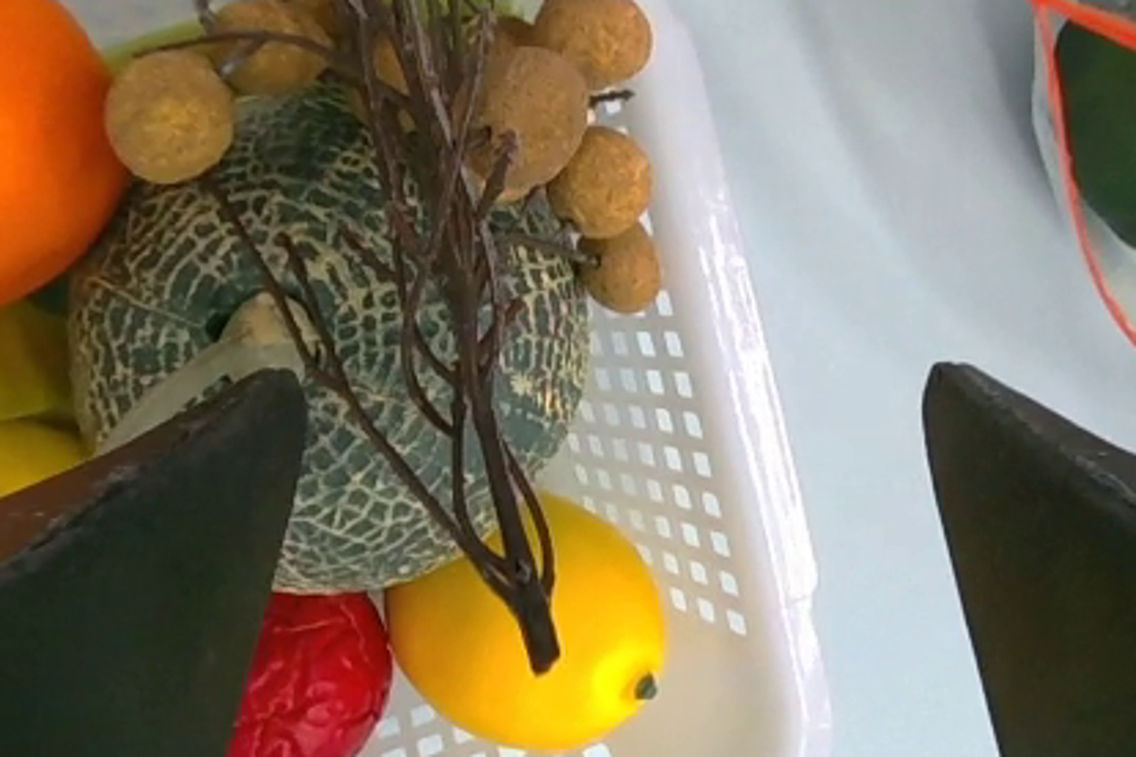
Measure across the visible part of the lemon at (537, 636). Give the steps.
Real size ~ 6.5 cm
Endpoints: (432, 703), (646, 569)
Size in pixels = sqrt((646 - 432)**2 + (703 - 569)**2) = 252 px
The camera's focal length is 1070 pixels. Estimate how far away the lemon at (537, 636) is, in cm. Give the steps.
Depth = focal length * real size / size in pixels = 1070 * 6.5 / 252 = 27.6 cm
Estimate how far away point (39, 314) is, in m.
0.25
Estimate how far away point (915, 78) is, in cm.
38.4
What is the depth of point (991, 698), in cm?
12.4
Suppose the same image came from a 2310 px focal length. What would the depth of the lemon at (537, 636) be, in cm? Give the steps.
Depth = focal length * real size / size in pixels = 2310 * 6.5 / 252 = 59.6 cm
